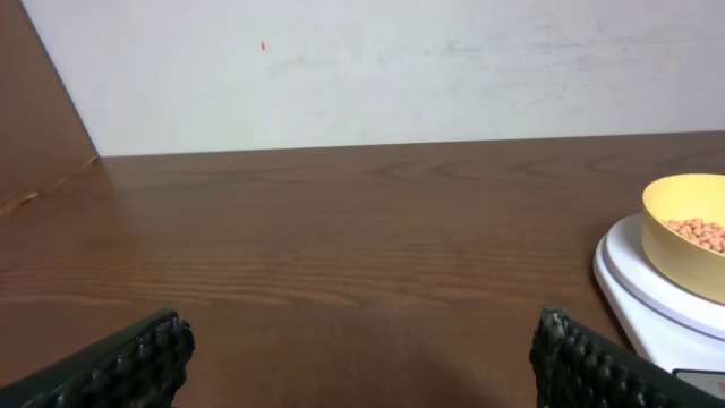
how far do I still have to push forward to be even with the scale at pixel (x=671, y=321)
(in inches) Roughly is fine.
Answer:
5in.
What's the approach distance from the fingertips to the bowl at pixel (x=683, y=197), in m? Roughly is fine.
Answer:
0.20m.
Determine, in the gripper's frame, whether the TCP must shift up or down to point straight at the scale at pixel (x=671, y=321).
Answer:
Down.
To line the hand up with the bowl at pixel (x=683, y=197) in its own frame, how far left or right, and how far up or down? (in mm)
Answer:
263mm to the right, then 55mm down.
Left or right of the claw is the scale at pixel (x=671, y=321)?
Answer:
Right.
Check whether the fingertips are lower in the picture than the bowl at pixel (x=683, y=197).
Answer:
Yes.
